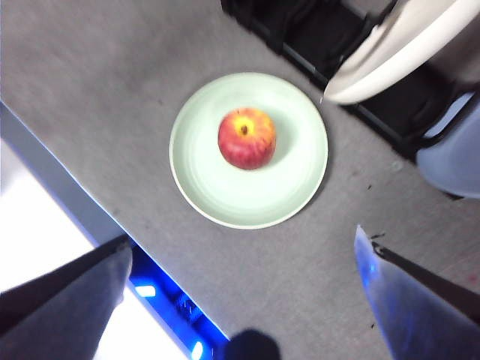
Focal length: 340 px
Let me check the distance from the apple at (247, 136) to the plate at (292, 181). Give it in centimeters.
9 centimeters.

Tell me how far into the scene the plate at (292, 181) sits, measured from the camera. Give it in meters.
0.43 meters.

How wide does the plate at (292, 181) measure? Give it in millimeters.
199 millimeters.

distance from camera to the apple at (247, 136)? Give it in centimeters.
38 centimeters.

